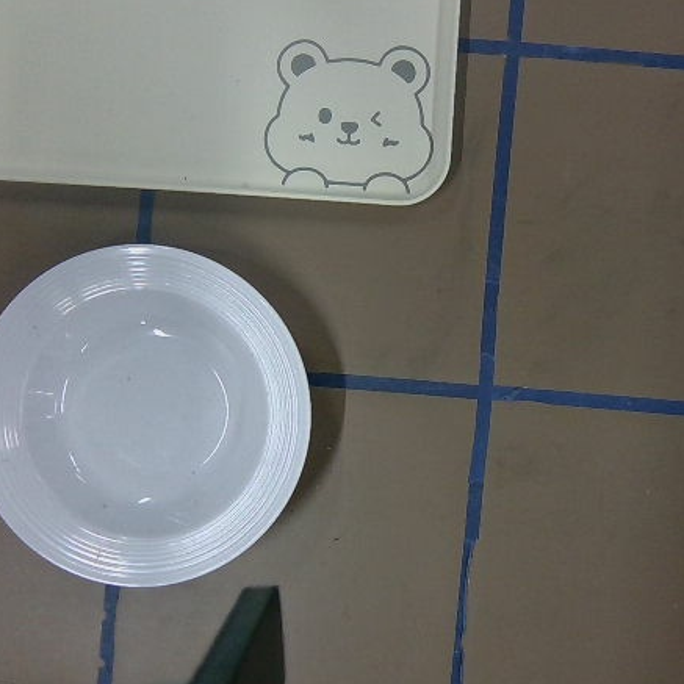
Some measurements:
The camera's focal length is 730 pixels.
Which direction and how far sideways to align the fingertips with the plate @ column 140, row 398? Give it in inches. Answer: Left by 8.7 inches
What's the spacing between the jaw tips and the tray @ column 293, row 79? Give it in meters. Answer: 0.431 meters
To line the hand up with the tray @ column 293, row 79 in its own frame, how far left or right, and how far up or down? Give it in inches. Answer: Left by 4.6 inches, up by 7.7 inches
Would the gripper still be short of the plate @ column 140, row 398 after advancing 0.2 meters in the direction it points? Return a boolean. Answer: True
